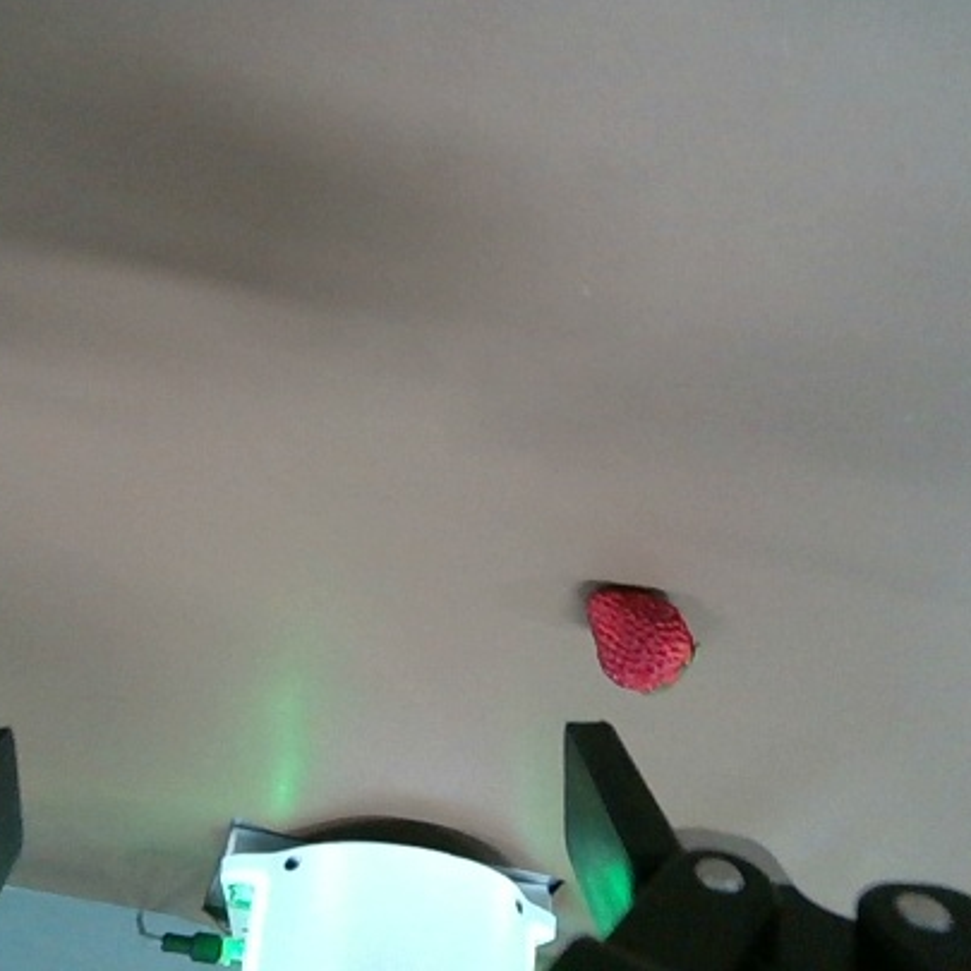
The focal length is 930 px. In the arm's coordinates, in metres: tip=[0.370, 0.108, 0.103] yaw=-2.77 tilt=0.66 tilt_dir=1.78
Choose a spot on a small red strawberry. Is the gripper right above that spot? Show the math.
Small red strawberry: pixel (643, 636)
Where the gripper would land: (357, 337)
Error right in the image ≈ 0.094 m
Error up in the image ≈ -0.106 m
Image right, in the arm's axes = (cos(yaw), sin(yaw)) = (cos(-2.77), sin(-2.77)) = (-0.932, -0.363)
Image up, in the arm's axes = (-sin(yaw), cos(yaw)) = (0.363, -0.932)
Move = error right · image right + error up · image up = 0.094 · (-0.932, -0.363) + (-0.106) · (0.363, -0.932) = (-0.126, 0.065) m
Target = tip + move = (0.370, 0.108) + (-0.126, 0.065) = (0.244, 0.173) m
Length of the move = √((-0.126)² + 0.065²) = 0.142 m
Lined up (within 0.02 m)? 0.142 ≥ 0.02, so no
